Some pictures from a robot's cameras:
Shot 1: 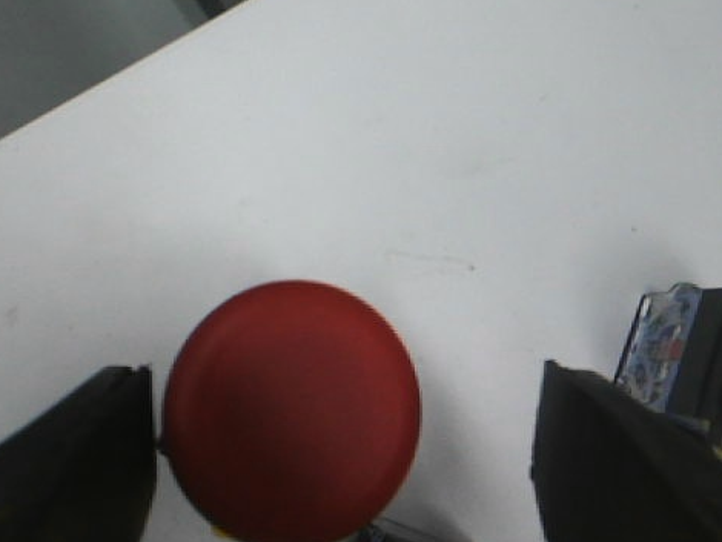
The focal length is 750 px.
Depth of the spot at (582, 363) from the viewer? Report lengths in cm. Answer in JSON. {"result_cm": 20.4}
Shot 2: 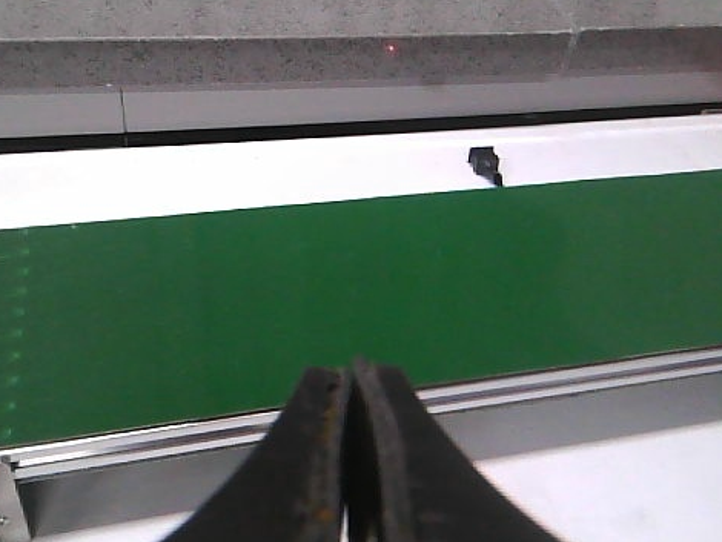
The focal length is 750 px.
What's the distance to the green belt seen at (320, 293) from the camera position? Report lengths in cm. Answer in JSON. {"result_cm": 40.6}
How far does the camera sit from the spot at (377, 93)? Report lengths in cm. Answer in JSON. {"result_cm": 63.7}
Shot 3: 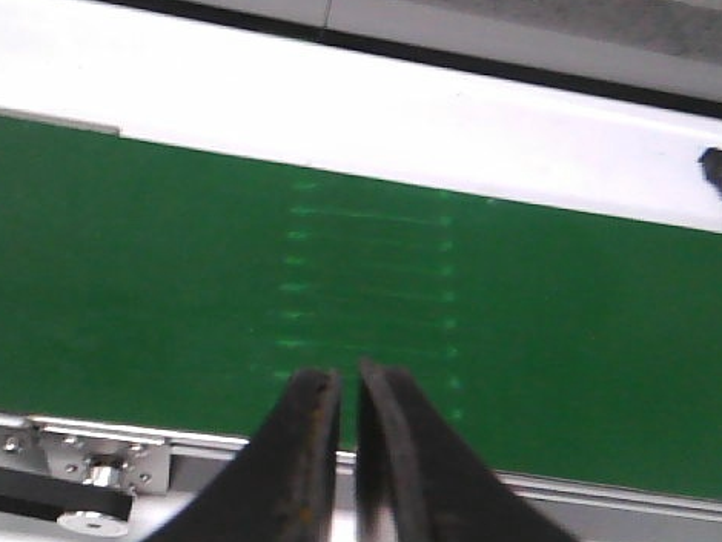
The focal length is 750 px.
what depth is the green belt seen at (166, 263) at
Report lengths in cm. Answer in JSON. {"result_cm": 33.3}
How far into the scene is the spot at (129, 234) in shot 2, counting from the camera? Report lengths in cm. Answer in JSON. {"result_cm": 42.5}
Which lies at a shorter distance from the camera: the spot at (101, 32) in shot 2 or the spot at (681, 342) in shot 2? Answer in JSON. {"result": "spot at (681, 342) in shot 2"}
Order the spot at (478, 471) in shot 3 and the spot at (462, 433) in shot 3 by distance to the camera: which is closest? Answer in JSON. {"result": "spot at (478, 471) in shot 3"}
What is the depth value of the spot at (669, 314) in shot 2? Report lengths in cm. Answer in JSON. {"result_cm": 41.8}
